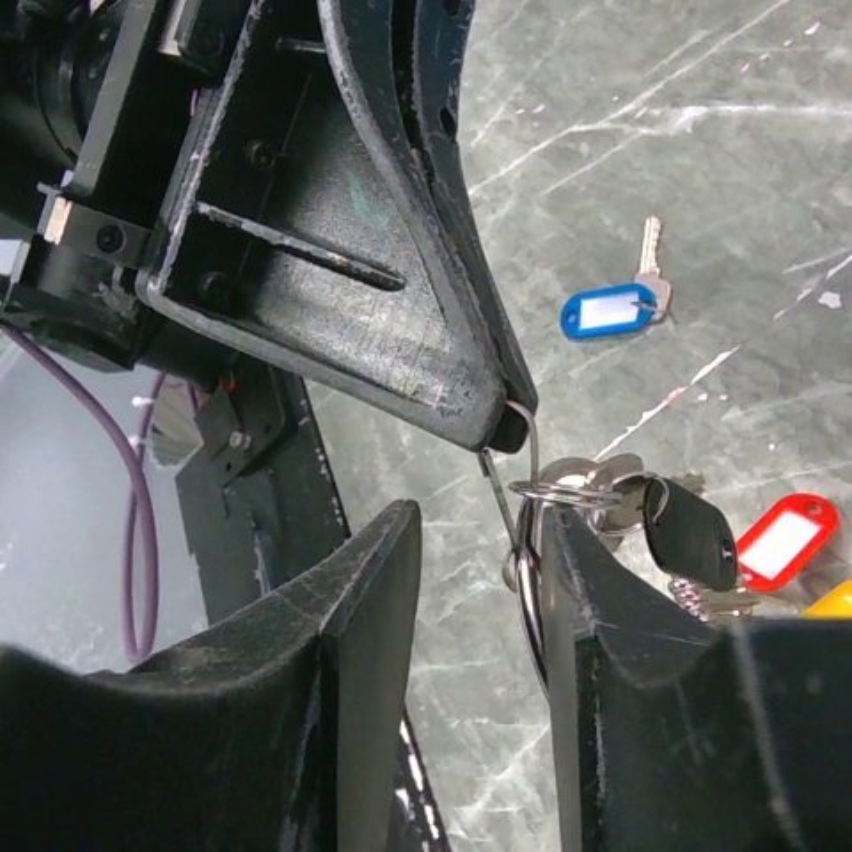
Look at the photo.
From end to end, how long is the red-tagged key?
Roughly 4.1 centimetres.
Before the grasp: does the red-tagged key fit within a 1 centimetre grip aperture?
No
